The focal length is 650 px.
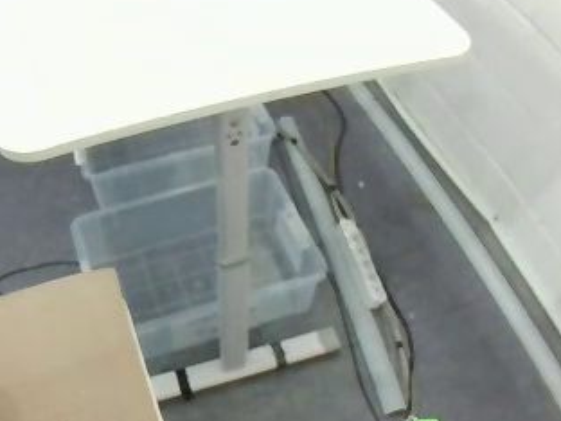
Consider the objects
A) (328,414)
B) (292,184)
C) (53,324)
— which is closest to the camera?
(53,324)

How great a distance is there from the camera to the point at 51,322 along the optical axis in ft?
1.67

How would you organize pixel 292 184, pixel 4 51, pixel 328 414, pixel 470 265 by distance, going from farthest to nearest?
pixel 292 184 > pixel 470 265 > pixel 328 414 > pixel 4 51

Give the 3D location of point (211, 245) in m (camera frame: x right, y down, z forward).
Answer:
(-0.176, 0.088, 1.671)

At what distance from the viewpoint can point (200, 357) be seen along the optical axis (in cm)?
148.2

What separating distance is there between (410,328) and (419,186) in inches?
18.66

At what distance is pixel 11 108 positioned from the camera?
689 mm

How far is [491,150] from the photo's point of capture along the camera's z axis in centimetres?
160.3

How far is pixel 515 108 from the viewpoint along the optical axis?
1.46m

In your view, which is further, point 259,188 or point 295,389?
point 259,188

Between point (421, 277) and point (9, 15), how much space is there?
3.894 feet

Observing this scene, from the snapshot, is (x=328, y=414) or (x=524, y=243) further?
(x=524, y=243)

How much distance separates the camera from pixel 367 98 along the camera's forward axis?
207.8 centimetres

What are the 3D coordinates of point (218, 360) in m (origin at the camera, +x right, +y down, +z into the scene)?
(-0.138, 0.336, 1.443)

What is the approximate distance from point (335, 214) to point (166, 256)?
0.46m

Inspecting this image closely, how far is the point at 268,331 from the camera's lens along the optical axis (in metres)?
1.54

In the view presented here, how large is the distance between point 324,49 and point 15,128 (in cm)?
36.5

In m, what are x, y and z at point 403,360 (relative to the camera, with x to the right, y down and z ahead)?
(0.293, 0.346, 1.497)

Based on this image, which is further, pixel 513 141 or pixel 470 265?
pixel 470 265

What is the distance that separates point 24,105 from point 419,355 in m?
1.12

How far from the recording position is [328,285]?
5.361ft

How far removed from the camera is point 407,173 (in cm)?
189.3

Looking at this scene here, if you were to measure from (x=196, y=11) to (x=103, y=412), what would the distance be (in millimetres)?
543
